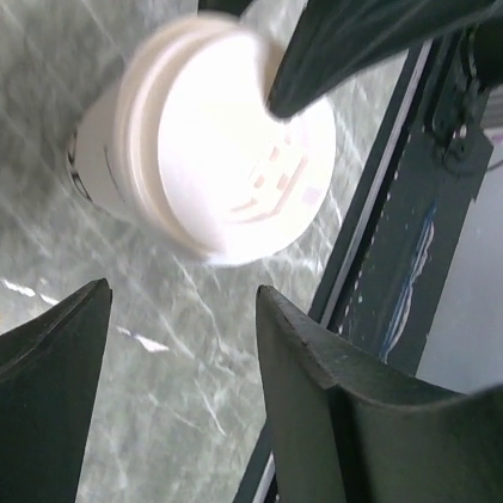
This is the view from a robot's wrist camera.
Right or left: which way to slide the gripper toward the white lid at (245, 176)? Right, judging by the image.
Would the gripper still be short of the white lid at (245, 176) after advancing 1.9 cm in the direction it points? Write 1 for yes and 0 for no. 1
